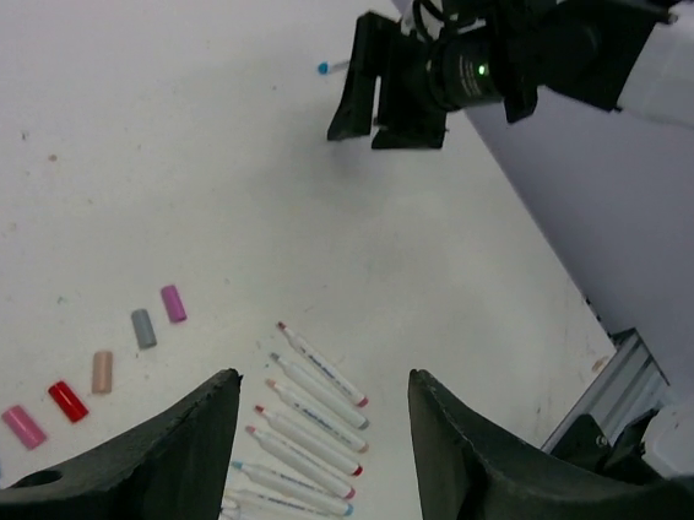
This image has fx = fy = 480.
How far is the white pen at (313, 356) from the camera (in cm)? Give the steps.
Real span ≈ 11.4 cm
Opposite edges: (277, 322), (365, 405)
Span in the image = √((365 - 277)² + (405 - 322)²) = 121 px
Depth = focal length · real span / span in the image = 480 · 11.4 / 121 = 45.2 cm
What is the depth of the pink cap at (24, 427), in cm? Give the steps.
Real span ≈ 3.1 cm
Opposite edges: (8, 408), (38, 444)
Span in the image = √((38 - 8)² + (444 - 408)²) = 47 px
Depth = focal length · real span / span in the image = 480 · 3.1 / 47 = 31.7 cm
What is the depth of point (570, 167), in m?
0.669
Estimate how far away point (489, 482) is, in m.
0.070
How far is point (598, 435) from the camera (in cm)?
58.9
